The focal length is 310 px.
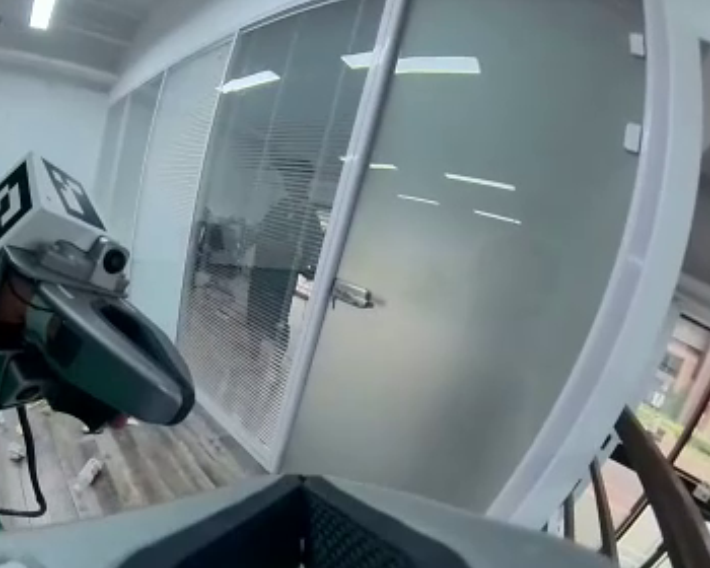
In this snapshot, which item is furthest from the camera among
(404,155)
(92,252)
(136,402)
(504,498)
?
(404,155)

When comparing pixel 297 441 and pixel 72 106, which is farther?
pixel 72 106

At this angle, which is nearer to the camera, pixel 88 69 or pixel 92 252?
pixel 92 252

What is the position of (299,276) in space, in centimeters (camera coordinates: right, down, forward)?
(-23.7, -3.3, 130.2)

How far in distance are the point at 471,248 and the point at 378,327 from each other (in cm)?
42.5

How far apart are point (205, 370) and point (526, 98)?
2.014 m

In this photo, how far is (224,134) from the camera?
1.623 meters

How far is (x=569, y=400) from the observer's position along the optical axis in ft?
2.458

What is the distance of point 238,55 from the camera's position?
1593mm

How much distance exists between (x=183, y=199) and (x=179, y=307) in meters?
0.734

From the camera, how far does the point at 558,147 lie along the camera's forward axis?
2.718 feet

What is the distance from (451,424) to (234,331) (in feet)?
3.800

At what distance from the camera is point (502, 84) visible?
2.983 feet

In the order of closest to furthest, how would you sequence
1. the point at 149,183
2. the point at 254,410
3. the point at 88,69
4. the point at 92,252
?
1. the point at 92,252
2. the point at 254,410
3. the point at 149,183
4. the point at 88,69

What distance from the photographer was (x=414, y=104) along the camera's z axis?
1070 millimetres

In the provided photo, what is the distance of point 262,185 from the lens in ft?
4.721

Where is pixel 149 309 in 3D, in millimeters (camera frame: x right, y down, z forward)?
(-1657, 175, 2133)

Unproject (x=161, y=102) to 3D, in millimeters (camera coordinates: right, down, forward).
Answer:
(-1594, -1627, 2159)

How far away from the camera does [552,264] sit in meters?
0.837

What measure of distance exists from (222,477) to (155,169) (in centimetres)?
233.6

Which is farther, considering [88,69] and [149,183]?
[88,69]

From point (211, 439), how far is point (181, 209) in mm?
1492

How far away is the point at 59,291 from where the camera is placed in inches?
5.05
